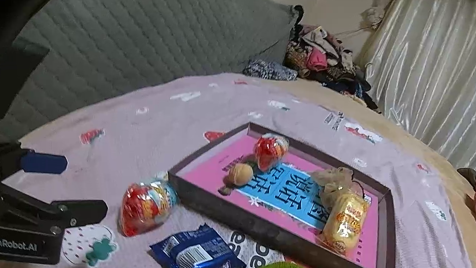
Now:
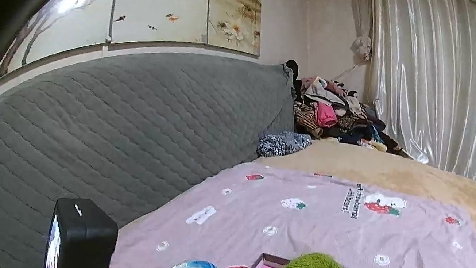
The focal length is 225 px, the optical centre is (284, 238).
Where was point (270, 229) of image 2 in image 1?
[255, 114]
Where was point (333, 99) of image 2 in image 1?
[328, 49]
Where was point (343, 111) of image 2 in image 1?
[334, 62]
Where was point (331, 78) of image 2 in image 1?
[332, 33]
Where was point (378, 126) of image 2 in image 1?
[363, 86]
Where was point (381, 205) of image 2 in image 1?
[359, 132]
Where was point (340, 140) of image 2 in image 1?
[325, 85]
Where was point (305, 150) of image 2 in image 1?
[289, 81]
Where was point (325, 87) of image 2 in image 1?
[324, 37]
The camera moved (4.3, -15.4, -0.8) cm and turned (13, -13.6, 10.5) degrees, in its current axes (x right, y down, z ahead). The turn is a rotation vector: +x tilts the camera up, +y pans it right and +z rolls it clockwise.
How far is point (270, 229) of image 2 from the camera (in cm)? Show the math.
Same point in image 1: (255, 114)
Lens distortion: too large to triangulate
Depth ≈ 54.9 cm
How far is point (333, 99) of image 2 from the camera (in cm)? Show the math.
Same point in image 1: (328, 49)
Lens distortion: too large to triangulate
Depth ≈ 156.0 cm
